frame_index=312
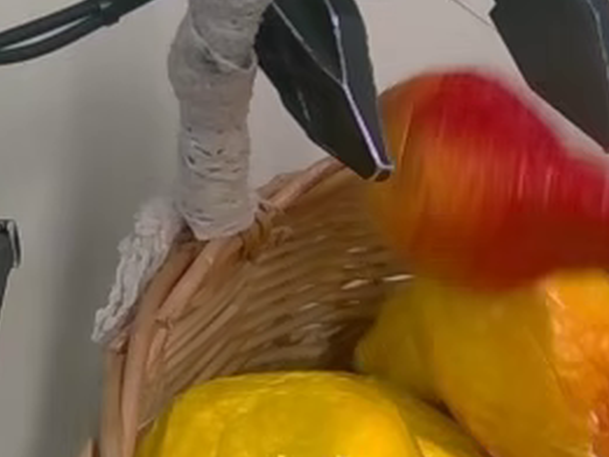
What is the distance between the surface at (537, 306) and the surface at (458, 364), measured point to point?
Roughly 2.7 cm

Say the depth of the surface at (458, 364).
Roughly 24.4 cm

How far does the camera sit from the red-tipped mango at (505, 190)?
Roughly 20.2 cm

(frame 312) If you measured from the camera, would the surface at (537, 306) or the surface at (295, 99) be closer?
The surface at (295, 99)

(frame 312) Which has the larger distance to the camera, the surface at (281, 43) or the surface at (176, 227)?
The surface at (176, 227)

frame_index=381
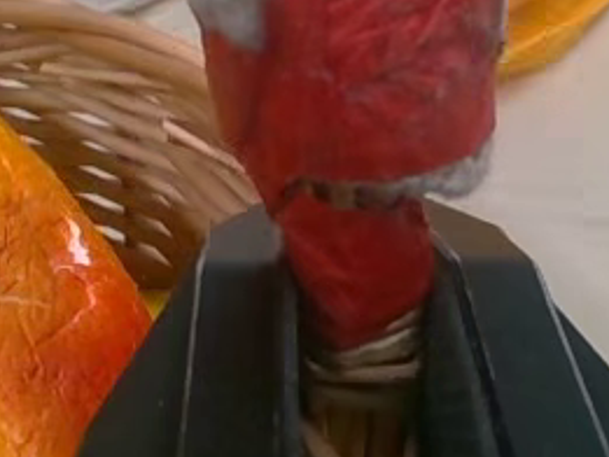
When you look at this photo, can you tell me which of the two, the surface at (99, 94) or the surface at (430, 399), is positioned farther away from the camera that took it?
The surface at (99, 94)

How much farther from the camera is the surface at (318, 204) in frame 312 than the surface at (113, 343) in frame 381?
11.0 cm

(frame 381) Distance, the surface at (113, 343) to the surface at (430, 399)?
Roughly 7.8 cm

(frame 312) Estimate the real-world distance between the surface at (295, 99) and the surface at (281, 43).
Roughly 1.4 cm

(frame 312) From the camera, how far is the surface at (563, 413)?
Roughly 22.9 cm

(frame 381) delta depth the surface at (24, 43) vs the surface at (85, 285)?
Roughly 3.9 cm

